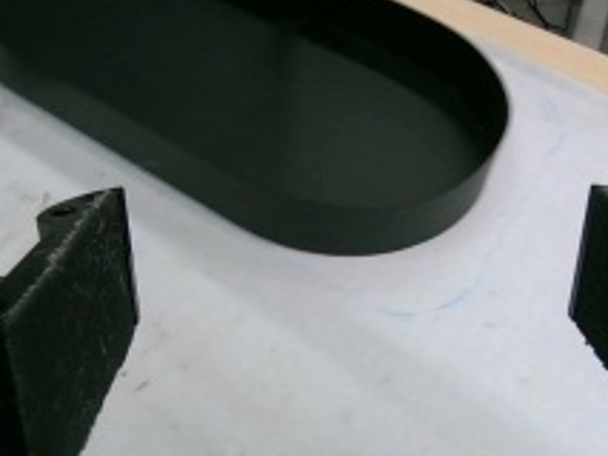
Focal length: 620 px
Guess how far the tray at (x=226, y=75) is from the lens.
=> I'd estimate 32.7 centimeters.
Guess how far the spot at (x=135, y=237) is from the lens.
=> I'd estimate 25.3 centimeters.
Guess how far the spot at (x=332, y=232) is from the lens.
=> I'd estimate 24.4 centimeters.
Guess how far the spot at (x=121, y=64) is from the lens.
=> I'd estimate 32.5 centimeters.
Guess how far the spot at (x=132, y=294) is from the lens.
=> I'd estimate 11.3 centimeters.
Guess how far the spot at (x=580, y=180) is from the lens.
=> I'd estimate 29.8 centimeters.
